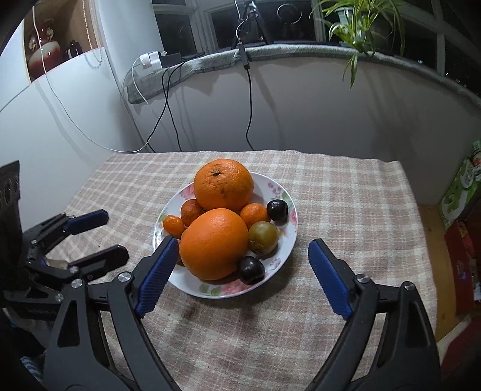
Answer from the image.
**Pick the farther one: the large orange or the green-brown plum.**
large orange

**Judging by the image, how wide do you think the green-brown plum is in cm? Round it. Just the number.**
3

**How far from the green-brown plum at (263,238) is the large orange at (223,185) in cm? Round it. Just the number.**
7

